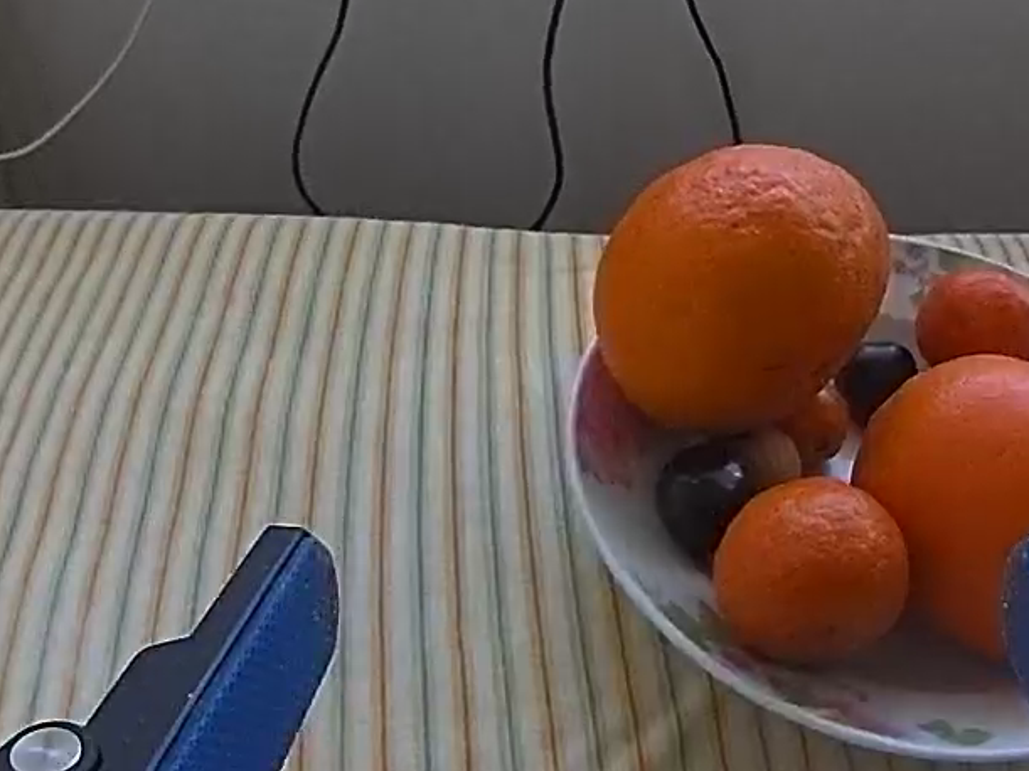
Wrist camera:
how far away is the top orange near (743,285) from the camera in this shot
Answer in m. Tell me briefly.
From the viewpoint of this photo, the top orange near (743,285) is 0.218 metres away.
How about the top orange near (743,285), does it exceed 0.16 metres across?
No
